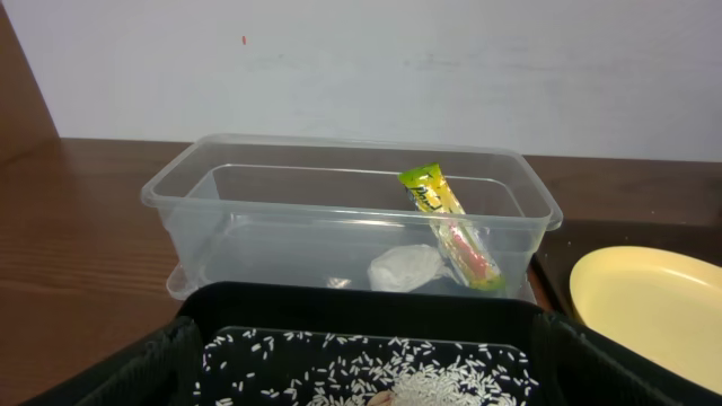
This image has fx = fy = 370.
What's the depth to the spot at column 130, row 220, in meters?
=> 0.427 m.
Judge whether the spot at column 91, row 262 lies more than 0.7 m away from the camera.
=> No.
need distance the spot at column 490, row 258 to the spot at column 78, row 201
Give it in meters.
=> 0.494 m.
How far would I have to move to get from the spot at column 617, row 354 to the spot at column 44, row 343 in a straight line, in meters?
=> 0.373 m.
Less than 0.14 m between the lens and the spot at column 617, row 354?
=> Yes.
